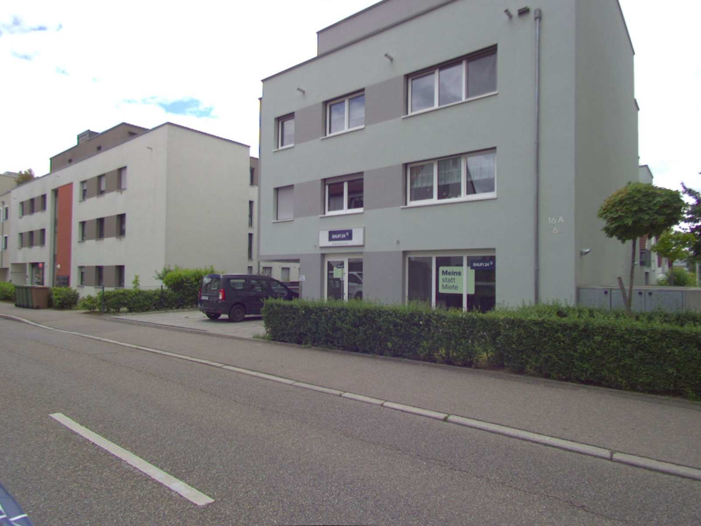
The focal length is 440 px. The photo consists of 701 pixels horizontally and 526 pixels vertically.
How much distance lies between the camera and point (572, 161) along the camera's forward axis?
10656mm

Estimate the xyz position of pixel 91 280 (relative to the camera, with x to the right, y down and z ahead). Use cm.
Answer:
(-1711, 114, 2815)

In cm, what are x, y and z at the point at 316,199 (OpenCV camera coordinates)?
(-124, -223, 1582)

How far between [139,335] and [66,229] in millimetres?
25500

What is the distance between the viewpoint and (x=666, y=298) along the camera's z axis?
9.71 meters

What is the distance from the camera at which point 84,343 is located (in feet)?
34.5

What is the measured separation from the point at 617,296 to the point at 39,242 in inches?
1589

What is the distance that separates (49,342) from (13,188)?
154 ft

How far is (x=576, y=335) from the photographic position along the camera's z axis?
20.6 feet

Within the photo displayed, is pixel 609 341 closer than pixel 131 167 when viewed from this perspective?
Yes

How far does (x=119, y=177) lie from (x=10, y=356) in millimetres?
20607

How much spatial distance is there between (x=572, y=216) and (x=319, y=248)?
8.15 meters

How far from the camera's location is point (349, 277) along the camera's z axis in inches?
596

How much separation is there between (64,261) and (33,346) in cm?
2595

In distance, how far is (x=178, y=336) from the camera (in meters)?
11.2

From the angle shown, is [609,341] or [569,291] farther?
[569,291]

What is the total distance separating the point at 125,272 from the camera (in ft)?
82.5

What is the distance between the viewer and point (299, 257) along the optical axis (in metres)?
16.3

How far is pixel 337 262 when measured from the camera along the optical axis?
17367 mm

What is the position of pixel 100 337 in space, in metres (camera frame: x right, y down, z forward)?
(-6.70, 1.93, 11.42)

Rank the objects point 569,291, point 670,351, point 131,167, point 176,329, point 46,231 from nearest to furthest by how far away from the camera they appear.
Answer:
1. point 670,351
2. point 569,291
3. point 176,329
4. point 131,167
5. point 46,231

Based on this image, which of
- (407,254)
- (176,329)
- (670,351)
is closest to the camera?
(670,351)

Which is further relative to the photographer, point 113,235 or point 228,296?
point 113,235
